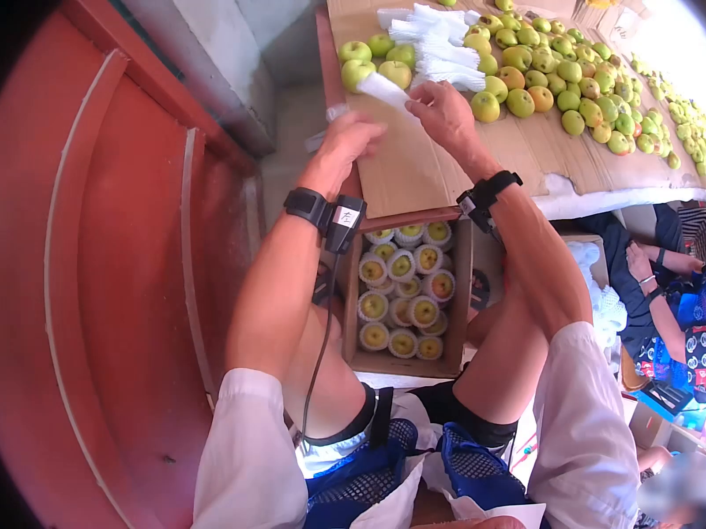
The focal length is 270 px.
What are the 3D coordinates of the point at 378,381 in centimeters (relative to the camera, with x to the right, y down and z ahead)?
(7.6, 35.8, 77.4)

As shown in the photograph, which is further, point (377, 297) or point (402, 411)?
point (377, 297)

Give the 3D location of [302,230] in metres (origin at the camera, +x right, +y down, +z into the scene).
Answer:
(-0.057, -0.038, 0.299)

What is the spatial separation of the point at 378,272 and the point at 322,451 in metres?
0.428

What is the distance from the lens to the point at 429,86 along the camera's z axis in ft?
1.067

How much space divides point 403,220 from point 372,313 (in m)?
0.333

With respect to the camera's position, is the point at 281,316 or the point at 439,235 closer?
the point at 281,316

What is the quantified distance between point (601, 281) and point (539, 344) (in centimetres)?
50.0

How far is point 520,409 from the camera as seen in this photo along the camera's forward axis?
0.336 meters

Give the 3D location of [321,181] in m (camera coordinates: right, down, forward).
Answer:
(-0.038, -0.099, 0.311)

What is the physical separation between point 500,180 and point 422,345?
1.684ft

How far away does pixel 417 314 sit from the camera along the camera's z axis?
64.6 centimetres

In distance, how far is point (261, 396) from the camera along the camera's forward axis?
0.736ft

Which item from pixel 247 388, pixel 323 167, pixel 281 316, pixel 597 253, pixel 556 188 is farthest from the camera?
pixel 597 253

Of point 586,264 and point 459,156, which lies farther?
point 586,264

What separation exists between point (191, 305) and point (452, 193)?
1.683 ft

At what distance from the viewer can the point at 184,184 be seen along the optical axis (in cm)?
48.4

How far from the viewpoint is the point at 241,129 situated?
718 mm

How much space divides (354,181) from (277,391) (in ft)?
1.089

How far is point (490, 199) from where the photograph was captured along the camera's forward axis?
30.4 cm

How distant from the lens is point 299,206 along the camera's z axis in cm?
29.9

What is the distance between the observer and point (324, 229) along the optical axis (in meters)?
0.311

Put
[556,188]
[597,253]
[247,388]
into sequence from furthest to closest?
1. [597,253]
2. [556,188]
3. [247,388]
